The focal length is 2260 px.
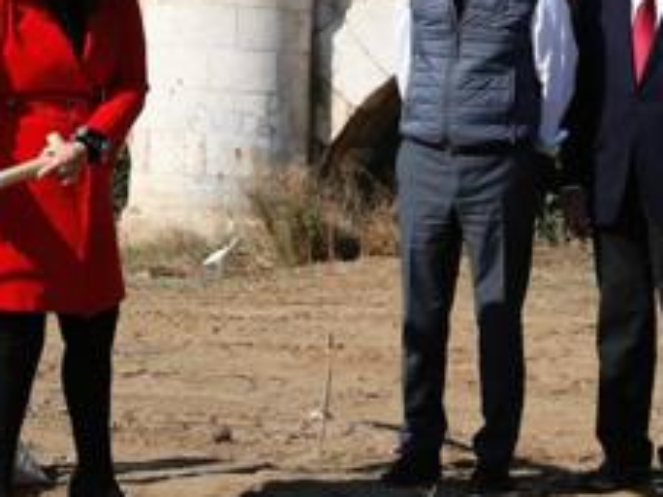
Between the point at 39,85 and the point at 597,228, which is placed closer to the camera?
the point at 39,85

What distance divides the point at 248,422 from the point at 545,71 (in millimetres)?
2151

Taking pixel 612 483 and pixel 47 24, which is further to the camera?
pixel 612 483

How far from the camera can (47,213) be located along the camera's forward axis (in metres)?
5.71

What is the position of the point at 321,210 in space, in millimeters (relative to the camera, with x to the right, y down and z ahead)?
(-65, -240, 14395)

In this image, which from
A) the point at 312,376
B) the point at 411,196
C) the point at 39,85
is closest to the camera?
the point at 39,85

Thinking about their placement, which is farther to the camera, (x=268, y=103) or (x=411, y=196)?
(x=268, y=103)

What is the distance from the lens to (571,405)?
30.1ft

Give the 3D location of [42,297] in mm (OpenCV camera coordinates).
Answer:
(-730, 126, 5681)

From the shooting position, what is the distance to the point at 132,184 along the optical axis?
15.0 metres

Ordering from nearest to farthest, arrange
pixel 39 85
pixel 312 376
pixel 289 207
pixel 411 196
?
pixel 39 85 < pixel 411 196 < pixel 312 376 < pixel 289 207

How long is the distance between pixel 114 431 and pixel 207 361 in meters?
2.32

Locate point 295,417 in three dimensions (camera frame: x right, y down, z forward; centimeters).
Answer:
(-14, 63, 845)

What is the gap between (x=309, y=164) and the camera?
15.0 m

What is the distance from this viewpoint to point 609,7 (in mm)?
6726

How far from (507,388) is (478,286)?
1.03ft

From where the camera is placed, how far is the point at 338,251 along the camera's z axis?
1437cm

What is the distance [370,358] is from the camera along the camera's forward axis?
10.5 metres

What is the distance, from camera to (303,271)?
1372cm

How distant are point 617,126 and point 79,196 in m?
1.75

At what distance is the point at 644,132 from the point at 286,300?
6181 mm

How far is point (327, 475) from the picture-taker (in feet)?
23.3

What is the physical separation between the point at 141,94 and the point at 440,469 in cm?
172
